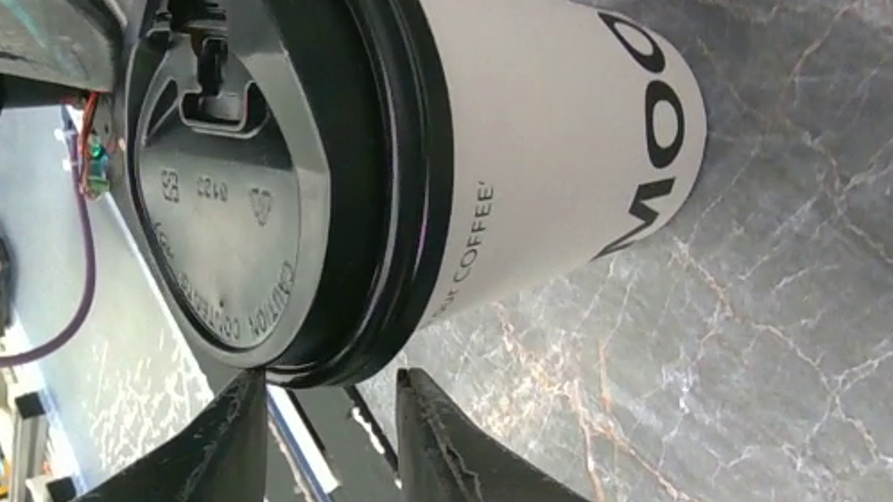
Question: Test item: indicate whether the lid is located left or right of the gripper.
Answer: left

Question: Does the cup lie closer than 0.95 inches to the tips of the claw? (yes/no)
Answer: no

